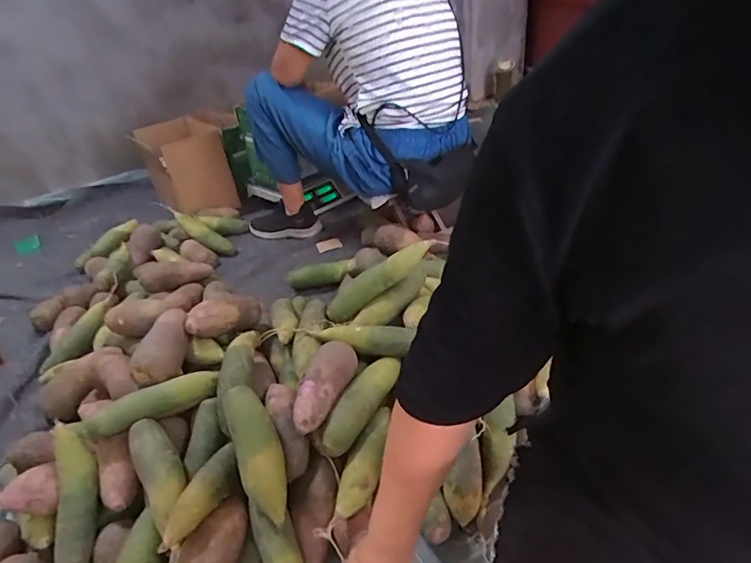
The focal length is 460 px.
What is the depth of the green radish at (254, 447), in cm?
63.6
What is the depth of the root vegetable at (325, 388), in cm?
73.5
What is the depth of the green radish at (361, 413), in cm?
74.6
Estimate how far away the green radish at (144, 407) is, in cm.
74.4
